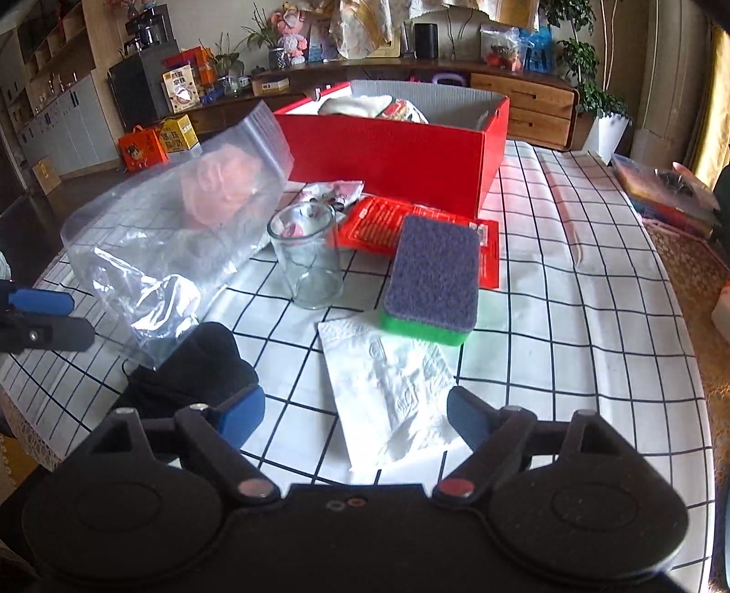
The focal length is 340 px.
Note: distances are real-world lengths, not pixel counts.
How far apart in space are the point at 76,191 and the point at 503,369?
137.66 inches

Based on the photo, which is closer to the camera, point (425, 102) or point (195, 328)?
point (195, 328)

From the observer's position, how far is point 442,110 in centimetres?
45.9

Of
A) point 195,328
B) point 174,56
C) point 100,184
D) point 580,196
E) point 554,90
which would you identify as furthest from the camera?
point 100,184

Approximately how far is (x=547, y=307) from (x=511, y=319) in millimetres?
41

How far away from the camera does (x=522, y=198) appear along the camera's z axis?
386mm

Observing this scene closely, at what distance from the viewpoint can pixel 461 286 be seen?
0.815 ft

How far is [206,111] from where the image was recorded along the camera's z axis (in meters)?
1.71

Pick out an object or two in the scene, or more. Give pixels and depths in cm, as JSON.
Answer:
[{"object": "red box", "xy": [393, 160], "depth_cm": 35.6}]

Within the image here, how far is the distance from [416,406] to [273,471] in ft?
0.35

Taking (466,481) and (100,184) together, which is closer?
(466,481)

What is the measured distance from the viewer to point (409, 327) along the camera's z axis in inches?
9.59

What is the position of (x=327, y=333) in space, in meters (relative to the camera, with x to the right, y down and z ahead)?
(-0.024, 0.018, 0.270)

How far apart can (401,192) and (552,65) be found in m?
1.69

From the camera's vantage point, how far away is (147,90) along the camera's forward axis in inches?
64.18

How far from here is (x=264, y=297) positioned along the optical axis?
1.006 feet

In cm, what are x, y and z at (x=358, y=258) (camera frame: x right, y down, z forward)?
(0.1, -5.0, 32.9)

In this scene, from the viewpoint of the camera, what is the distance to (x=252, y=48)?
1616 mm
